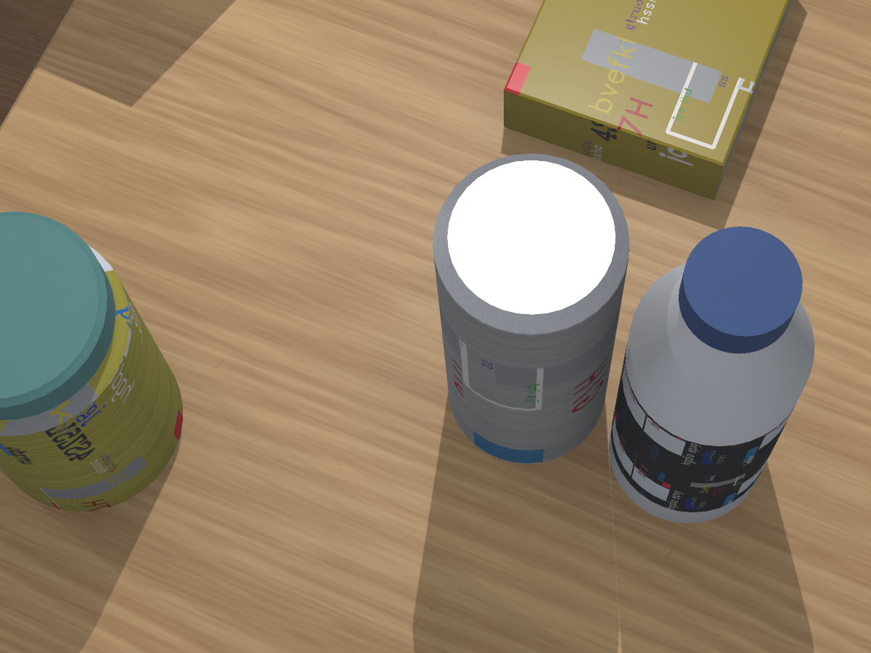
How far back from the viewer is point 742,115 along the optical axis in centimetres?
58.5

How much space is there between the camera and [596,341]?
1.574 ft

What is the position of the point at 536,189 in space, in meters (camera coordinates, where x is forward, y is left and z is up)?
(0.463, -0.027, 0.037)

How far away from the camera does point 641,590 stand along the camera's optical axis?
0.559m

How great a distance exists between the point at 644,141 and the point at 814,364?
0.096 m

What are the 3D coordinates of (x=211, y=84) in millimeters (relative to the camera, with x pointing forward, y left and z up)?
(631, 82, 89)

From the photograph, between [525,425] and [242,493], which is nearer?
[525,425]

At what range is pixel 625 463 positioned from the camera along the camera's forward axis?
54.6 cm

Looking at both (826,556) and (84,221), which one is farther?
(84,221)

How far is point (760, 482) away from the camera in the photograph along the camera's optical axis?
0.570 meters

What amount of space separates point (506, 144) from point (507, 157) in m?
0.148

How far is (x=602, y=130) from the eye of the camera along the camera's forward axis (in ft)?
1.937

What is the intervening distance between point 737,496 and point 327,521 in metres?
0.135

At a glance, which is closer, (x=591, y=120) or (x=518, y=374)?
(x=518, y=374)

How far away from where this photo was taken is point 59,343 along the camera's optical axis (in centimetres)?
47.6

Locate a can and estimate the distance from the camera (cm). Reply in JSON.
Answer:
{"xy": [529, 302], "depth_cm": 45.2}

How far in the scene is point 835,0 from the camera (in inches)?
24.89

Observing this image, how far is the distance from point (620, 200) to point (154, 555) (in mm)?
203
